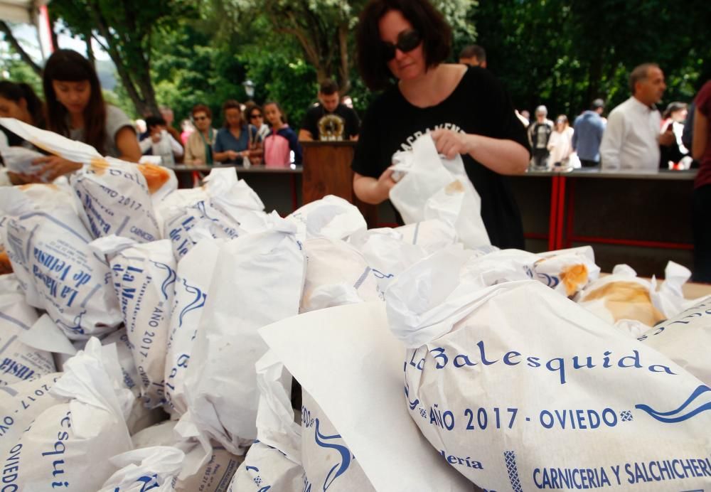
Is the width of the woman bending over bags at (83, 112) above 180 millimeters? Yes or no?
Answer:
yes
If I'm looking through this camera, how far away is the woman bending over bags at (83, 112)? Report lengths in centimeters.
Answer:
231.8 centimeters
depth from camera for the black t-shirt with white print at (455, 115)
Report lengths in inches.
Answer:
85.3 inches
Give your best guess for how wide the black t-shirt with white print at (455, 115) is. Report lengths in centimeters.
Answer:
54.3 centimeters
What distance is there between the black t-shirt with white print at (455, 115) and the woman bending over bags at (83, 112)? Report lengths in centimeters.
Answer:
137.8 centimeters
